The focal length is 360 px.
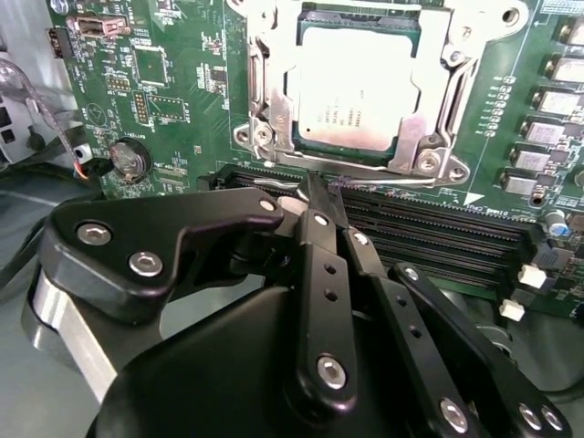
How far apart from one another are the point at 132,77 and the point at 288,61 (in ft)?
0.27

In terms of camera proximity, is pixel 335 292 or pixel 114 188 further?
pixel 114 188

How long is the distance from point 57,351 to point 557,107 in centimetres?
15.7

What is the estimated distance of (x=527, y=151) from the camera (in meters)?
0.13

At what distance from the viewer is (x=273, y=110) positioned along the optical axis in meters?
0.15

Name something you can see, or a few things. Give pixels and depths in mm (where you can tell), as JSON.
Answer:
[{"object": "cover", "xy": [269, 92], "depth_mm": 145}, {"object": "thin wire lever", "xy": [396, 182]}, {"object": "chip", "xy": [357, 92], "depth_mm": 134}]

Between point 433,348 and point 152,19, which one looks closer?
point 433,348

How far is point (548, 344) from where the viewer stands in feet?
0.52

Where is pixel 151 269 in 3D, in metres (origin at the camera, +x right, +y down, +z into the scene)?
(-0.027, 0.010, 0.071)

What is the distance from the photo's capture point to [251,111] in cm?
15.3

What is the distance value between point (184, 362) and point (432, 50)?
11.9 centimetres

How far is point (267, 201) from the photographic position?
0.375 feet

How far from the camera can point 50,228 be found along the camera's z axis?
0.07 metres

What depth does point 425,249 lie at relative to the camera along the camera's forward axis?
0.550 feet

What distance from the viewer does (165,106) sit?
172mm

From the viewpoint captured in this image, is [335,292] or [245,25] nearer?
[335,292]

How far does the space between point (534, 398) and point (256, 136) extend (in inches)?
5.11

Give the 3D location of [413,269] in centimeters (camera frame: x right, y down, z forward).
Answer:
(4.1, 1.8, 12.1)
